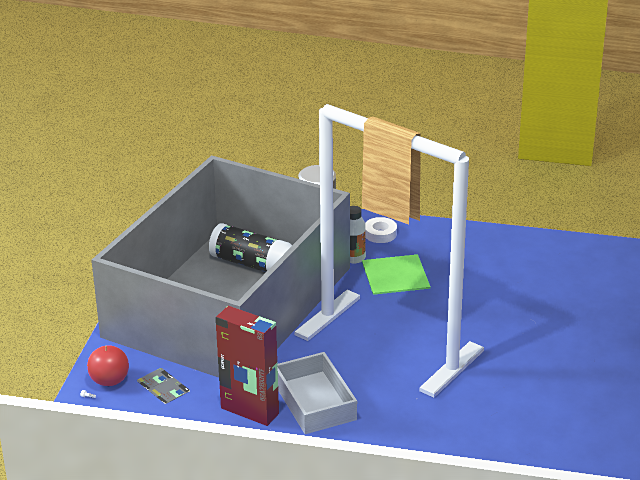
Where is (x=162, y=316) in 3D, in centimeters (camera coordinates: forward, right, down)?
(268.3, -27.2, 13.2)

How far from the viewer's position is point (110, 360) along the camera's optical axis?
2639mm

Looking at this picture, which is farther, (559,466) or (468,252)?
(468,252)

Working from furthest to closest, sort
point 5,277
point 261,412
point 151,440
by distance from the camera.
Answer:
point 5,277, point 261,412, point 151,440

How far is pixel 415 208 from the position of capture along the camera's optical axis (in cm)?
259.8

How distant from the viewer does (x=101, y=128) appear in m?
4.92

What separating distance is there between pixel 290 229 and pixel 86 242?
5.024ft

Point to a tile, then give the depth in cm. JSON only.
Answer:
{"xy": [395, 274], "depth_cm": 293.9}

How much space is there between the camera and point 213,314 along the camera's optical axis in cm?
261.9

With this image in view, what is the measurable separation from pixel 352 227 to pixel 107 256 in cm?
48.7

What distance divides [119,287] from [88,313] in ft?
4.69

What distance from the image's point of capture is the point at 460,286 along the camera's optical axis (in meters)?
2.59

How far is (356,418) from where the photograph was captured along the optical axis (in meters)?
2.59

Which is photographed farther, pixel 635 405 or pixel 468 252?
pixel 468 252

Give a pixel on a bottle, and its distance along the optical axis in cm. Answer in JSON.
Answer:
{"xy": [246, 247], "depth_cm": 292.5}

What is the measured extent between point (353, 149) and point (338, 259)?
1.92m

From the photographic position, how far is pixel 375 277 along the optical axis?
2.93 m

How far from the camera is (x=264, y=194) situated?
9.713ft

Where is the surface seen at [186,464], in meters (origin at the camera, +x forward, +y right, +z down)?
(2.396, -0.206, 0.347)
